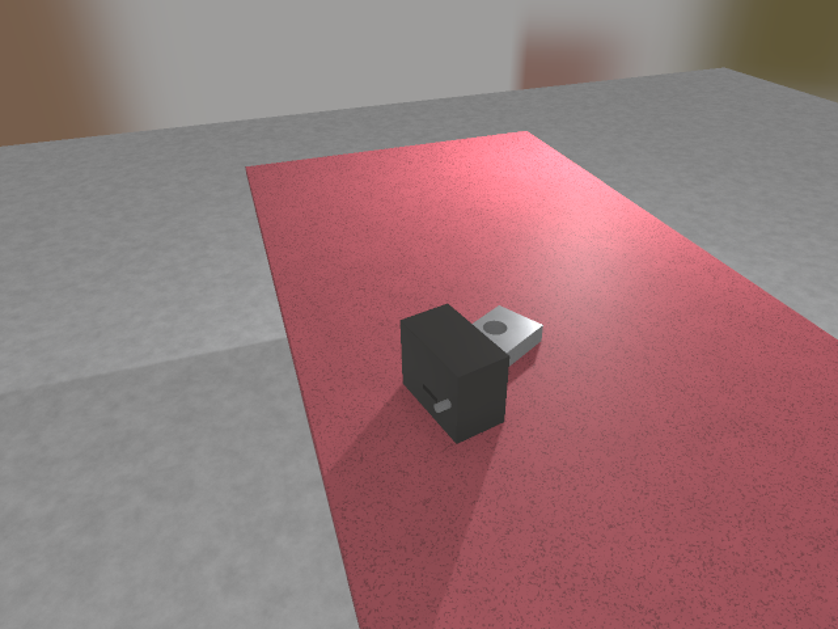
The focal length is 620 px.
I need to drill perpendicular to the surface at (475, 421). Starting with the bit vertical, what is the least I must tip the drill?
Approximately 90 degrees
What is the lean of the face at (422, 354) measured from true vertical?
Approximately 1 degree
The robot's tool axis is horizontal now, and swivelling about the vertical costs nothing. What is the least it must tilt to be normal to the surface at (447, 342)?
Approximately 90 degrees
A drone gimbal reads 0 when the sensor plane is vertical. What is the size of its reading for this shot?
Approximately 34 degrees
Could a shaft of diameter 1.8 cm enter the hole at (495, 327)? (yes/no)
Yes
